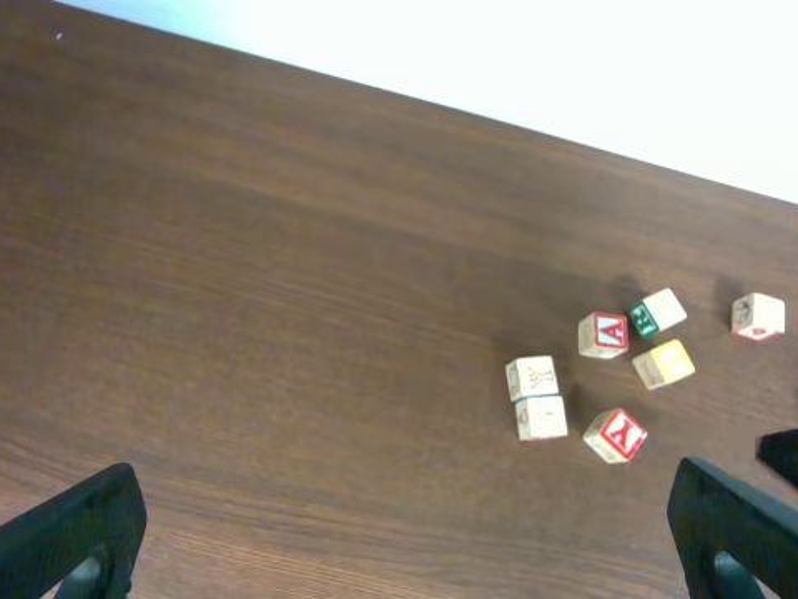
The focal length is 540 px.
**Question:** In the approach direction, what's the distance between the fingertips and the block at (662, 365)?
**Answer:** 0.307 m

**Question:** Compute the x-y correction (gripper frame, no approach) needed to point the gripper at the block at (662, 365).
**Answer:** right: 0.209 m and down: 0.173 m

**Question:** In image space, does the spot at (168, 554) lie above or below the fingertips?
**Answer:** below

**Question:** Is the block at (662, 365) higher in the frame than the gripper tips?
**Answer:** yes

